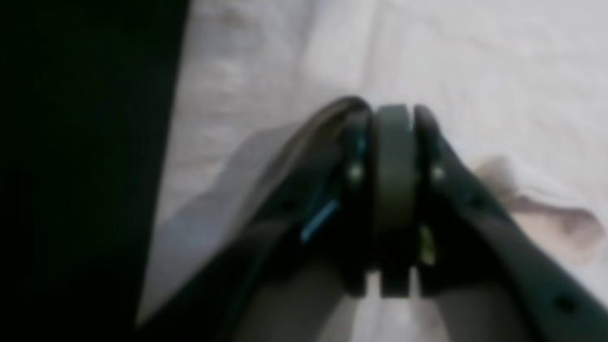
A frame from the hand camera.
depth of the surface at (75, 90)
131 millimeters.
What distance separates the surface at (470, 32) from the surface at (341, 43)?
49 millimeters.
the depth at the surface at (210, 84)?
136 millimeters.
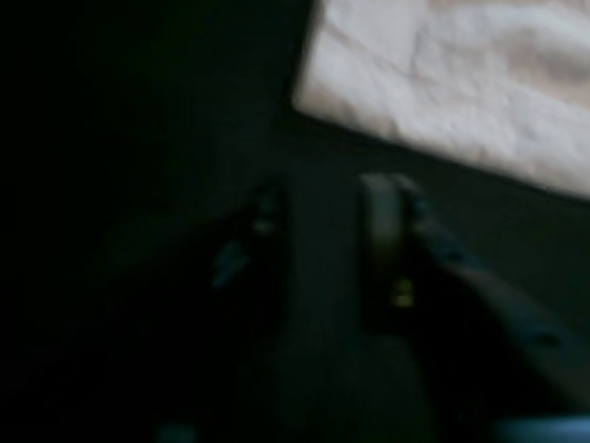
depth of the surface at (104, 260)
148 millimeters.
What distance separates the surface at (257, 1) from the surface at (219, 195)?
90 millimeters.
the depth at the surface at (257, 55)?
166 millimeters.
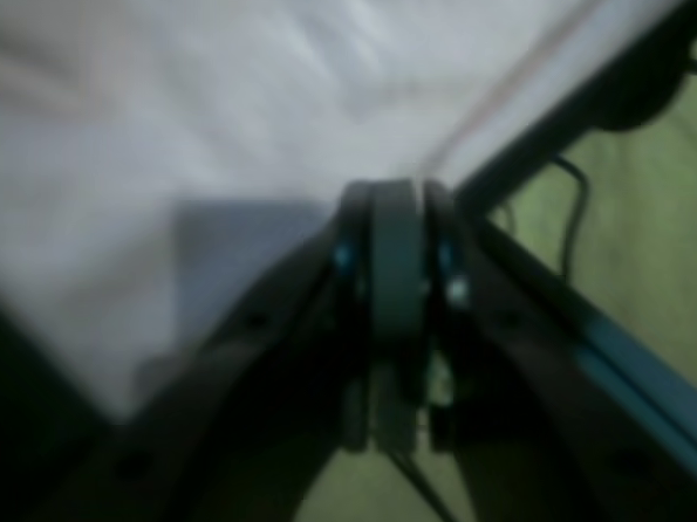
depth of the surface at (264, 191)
131 millimeters.
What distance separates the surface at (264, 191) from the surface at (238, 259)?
16 millimeters.
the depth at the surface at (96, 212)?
125 millimeters.
